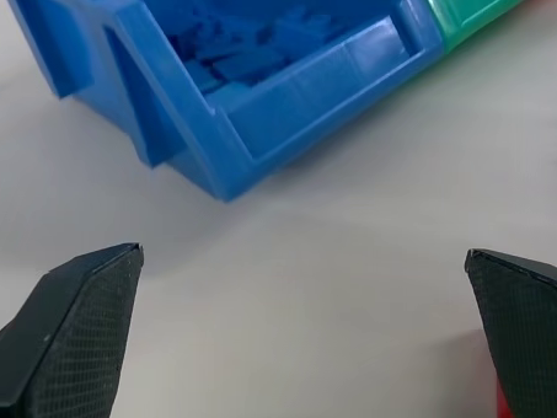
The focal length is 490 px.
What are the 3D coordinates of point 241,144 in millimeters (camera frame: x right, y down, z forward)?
(-12, -21, 161)

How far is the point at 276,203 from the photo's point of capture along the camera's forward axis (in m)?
0.199

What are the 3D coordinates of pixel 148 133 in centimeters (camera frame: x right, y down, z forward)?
(-5.0, -2.9, 18.8)

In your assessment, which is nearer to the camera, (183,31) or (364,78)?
(364,78)

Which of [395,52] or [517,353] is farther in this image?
[395,52]

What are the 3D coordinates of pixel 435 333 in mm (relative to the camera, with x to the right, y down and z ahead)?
(47, 38, 145)

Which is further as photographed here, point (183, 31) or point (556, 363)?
point (183, 31)

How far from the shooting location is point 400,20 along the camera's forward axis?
197 millimetres

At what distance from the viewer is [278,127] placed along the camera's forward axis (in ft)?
0.547

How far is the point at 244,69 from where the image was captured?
0.245 m

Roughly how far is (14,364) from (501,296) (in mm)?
80

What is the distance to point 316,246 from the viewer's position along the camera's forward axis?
179mm

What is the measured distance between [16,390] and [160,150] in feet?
0.480

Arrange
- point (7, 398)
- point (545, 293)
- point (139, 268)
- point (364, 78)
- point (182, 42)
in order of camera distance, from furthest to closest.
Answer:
point (182, 42) > point (364, 78) > point (139, 268) > point (545, 293) > point (7, 398)

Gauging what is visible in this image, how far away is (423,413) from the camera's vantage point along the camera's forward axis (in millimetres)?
127

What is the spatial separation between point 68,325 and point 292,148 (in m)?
0.115

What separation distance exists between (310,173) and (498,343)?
0.131 m

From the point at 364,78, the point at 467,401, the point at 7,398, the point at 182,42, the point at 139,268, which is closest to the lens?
the point at 7,398

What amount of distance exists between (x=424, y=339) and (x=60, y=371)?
0.363 feet

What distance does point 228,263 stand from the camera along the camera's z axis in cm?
17.8

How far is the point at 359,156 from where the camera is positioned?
0.215 metres

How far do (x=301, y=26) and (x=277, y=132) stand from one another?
0.096 metres

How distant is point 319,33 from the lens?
227 mm
